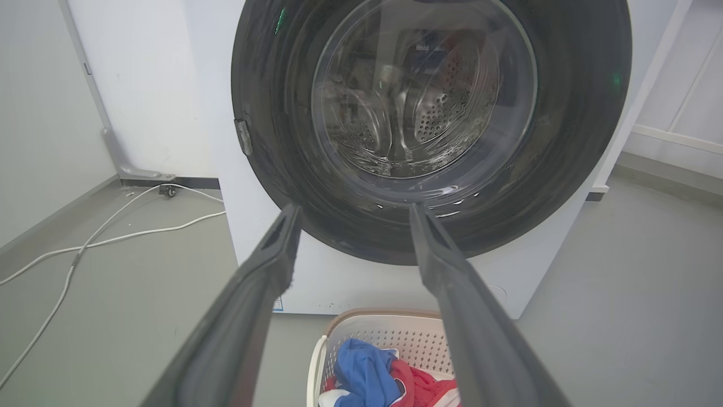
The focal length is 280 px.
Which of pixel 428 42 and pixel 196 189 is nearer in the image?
pixel 428 42

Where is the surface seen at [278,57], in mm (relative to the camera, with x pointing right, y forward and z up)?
(-96, 330, 165)

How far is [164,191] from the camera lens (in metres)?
1.070

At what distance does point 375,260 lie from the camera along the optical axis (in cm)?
47.0

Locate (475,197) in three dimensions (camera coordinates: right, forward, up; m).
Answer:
(0.180, 0.430, -0.003)

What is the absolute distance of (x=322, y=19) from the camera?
1.052ft

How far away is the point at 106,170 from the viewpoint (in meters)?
1.017

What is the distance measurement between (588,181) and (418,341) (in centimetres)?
40.2

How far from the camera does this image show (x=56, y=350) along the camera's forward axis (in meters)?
0.552

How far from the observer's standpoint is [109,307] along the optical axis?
651 millimetres

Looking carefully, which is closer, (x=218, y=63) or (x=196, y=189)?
(x=218, y=63)

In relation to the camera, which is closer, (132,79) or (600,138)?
(600,138)

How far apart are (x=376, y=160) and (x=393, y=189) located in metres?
0.058

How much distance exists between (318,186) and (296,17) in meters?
0.219

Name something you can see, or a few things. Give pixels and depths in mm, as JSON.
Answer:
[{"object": "small catch", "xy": [244, 138], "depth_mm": 368}, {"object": "door", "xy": [429, 113], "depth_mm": 431}]

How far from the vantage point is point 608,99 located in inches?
12.79

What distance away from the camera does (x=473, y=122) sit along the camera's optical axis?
0.435 metres

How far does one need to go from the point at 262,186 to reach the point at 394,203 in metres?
0.210
